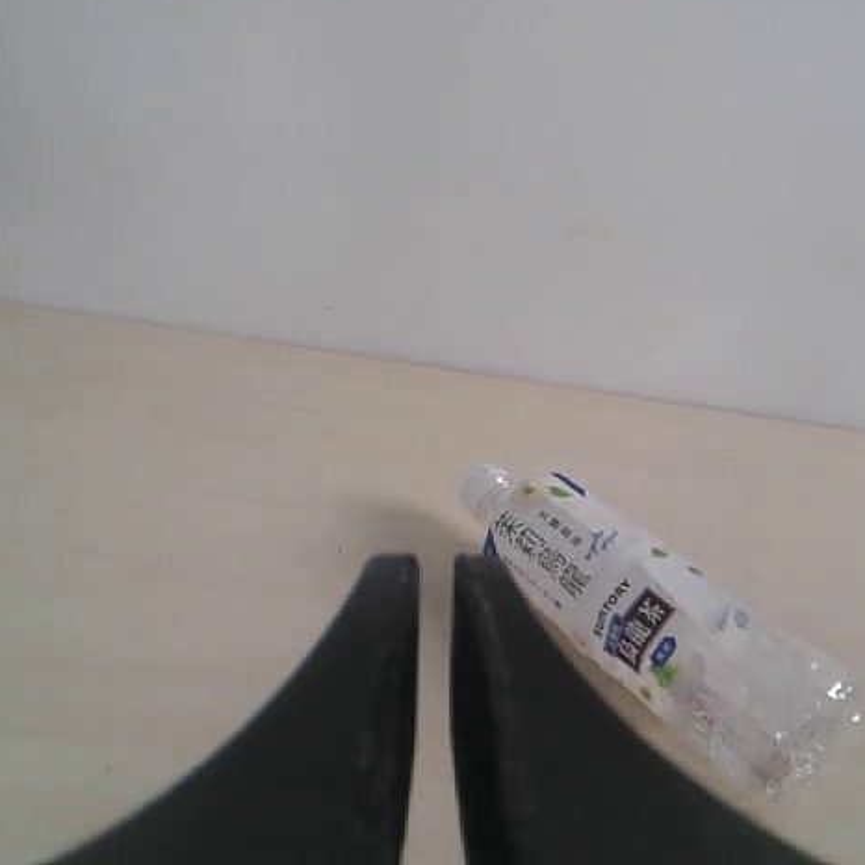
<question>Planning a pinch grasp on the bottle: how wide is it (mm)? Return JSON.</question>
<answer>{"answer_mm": 61}</answer>
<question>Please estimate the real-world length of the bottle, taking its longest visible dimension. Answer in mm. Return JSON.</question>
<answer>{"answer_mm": 214}</answer>
